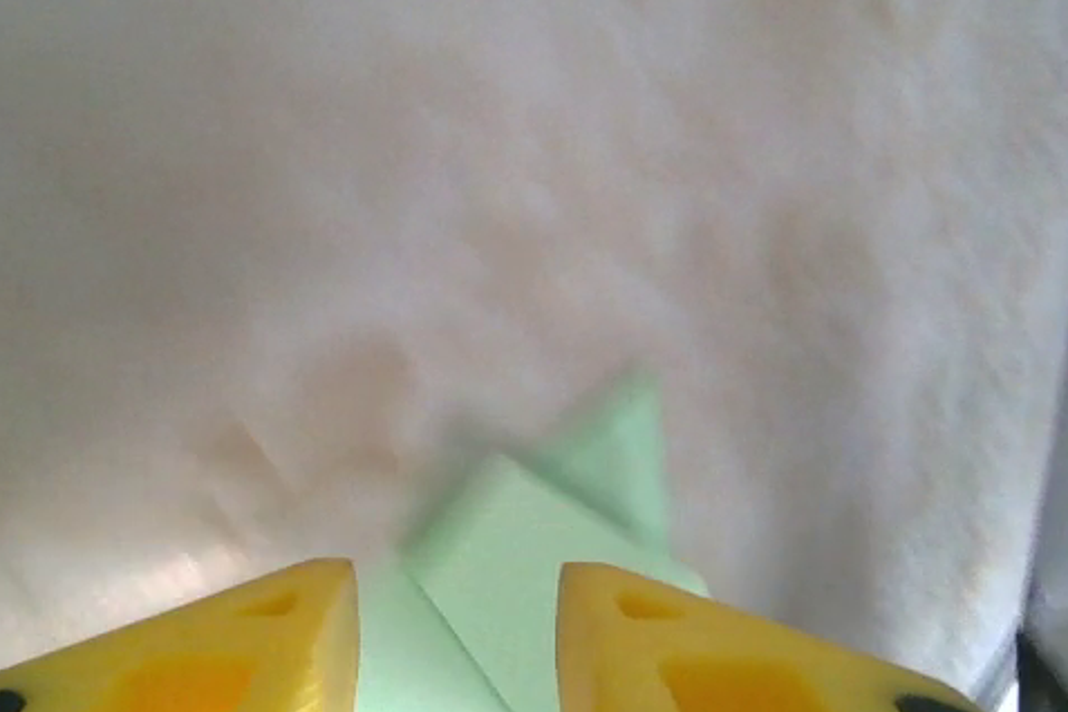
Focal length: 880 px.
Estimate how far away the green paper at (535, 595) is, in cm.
16.0
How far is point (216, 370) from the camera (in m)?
0.116
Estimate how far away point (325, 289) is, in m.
0.127
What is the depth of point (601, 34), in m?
0.163
